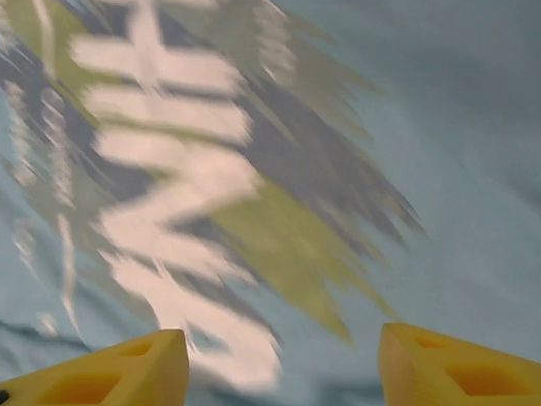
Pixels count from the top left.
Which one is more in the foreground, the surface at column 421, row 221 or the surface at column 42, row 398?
The surface at column 42, row 398

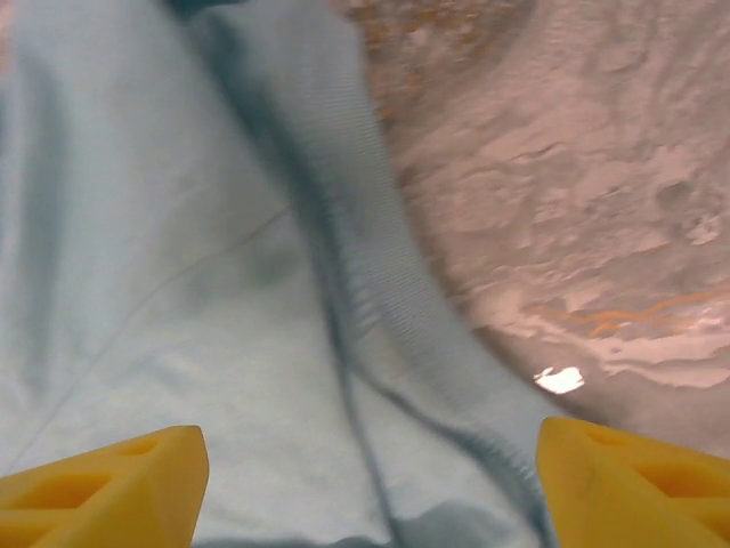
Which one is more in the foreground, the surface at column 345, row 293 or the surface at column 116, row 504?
The surface at column 116, row 504

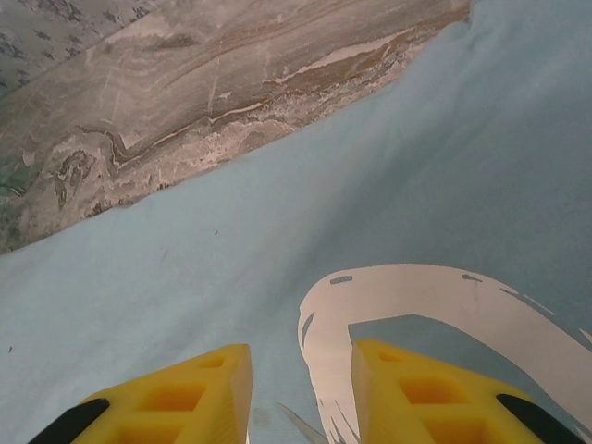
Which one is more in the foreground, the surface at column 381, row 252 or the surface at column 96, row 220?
The surface at column 381, row 252

